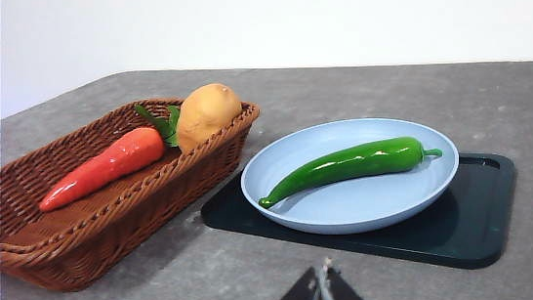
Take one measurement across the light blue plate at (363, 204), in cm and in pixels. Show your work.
Real size ~ 18.7 cm
Opposite edges: (241, 187), (457, 165)
Size in pixels = sqrt((457 - 241)**2 + (187 - 165)**2) = 217 px
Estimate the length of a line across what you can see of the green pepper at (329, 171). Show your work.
Real size ~ 14.0 cm
Opposite edges: (274, 186), (421, 147)
Size in pixels = sqrt((421 - 274)**2 + (186 - 147)**2) = 152 px
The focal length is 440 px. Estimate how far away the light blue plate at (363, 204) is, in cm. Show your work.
Distance = focal length * real size / size in pixels = 440 * 18.7 / 217 = 37.9 cm
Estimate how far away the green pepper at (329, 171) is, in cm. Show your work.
Distance = focal length * real size / size in pixels = 440 * 14.0 / 152 = 40.5 cm
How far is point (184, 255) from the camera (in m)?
0.368
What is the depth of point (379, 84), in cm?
66.5
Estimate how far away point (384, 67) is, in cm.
72.8
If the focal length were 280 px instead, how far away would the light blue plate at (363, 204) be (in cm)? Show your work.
Distance = focal length * real size / size in pixels = 280 * 18.7 / 217 = 24.1 cm
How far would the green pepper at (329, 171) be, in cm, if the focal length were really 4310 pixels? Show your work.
Distance = focal length * real size / size in pixels = 4310 * 14.0 / 152 = 397.0 cm
